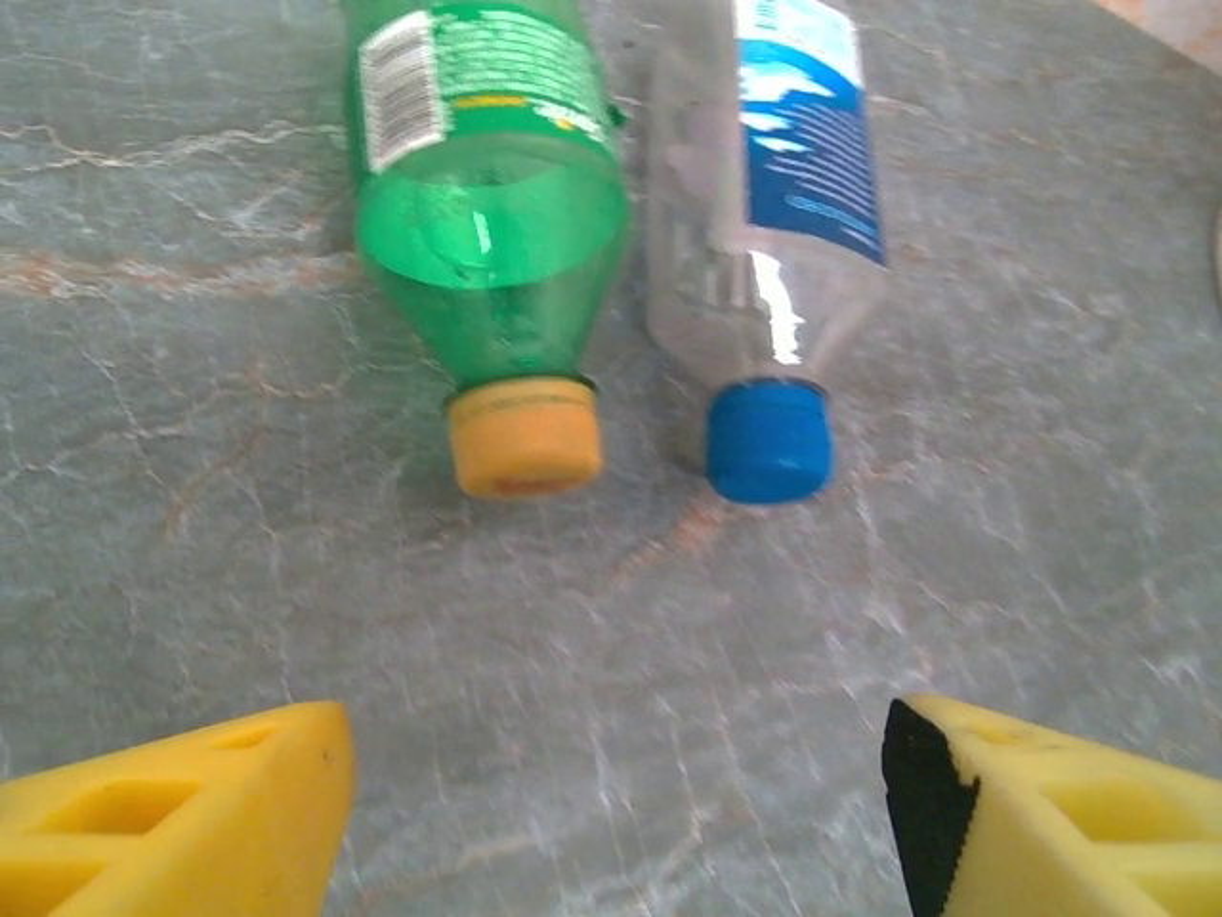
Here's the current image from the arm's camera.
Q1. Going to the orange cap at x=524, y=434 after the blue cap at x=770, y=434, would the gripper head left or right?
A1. left

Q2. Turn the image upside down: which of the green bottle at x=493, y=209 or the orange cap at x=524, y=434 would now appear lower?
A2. the green bottle

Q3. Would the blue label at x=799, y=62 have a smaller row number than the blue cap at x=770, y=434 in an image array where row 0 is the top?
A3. yes

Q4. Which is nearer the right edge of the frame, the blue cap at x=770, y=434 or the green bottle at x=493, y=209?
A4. the blue cap

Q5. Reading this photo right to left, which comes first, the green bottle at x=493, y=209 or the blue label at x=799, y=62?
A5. the blue label

